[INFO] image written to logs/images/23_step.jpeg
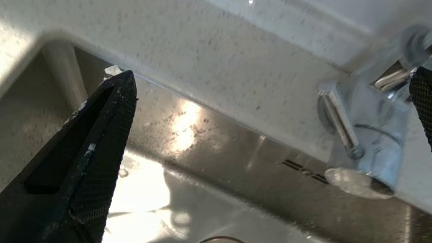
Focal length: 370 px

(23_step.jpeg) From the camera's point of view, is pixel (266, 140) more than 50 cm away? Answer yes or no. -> no
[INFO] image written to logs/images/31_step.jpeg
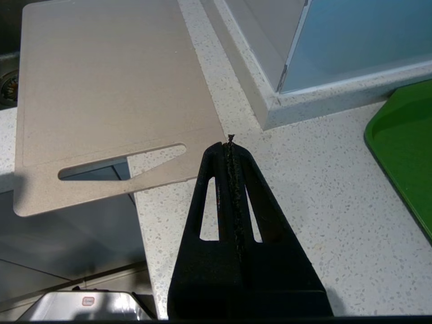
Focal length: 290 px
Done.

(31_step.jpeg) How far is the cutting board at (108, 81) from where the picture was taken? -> 38.6 cm
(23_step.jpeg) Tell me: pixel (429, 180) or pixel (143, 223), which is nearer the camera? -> pixel (429, 180)
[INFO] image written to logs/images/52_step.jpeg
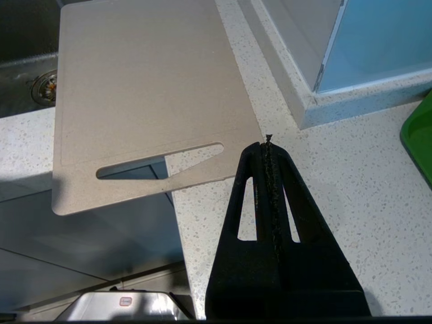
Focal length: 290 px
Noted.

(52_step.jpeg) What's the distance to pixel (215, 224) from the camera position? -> 30.6 cm
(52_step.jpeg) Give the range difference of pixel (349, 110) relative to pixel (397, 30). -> 8.0 cm
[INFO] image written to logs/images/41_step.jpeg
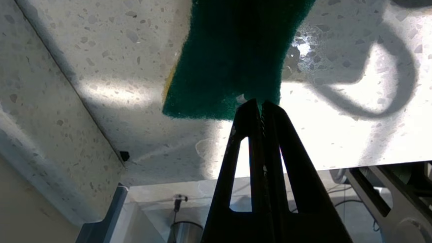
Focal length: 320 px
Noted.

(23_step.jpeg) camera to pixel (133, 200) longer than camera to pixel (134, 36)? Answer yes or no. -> yes
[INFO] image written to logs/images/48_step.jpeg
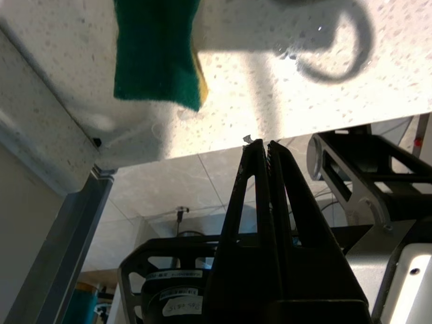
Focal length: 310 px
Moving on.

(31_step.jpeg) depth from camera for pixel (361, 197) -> 32.7 cm
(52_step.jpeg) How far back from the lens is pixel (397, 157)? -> 33.0 cm
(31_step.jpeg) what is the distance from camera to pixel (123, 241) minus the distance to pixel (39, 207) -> 41.8 cm
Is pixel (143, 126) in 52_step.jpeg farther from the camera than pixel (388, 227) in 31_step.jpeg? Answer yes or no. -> yes
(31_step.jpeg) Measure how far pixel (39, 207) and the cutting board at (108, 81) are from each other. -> 18.5 cm
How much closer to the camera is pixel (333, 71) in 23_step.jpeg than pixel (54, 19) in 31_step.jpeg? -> 11.4 cm
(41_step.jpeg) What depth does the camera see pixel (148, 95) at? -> 17.9 cm
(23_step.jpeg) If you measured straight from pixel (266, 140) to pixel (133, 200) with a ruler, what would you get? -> 24.4 cm
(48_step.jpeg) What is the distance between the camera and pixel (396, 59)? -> 18.6 cm
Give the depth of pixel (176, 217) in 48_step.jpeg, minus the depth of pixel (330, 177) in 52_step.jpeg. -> 141.9 cm
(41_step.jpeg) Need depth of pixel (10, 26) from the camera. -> 14.4 cm
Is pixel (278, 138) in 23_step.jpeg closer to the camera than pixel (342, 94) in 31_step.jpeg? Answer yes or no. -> yes
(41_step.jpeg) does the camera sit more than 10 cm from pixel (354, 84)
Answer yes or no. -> yes
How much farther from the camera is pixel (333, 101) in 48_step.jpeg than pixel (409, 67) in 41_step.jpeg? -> 6.4 cm
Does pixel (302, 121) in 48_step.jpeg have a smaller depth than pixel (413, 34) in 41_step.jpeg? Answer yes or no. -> no
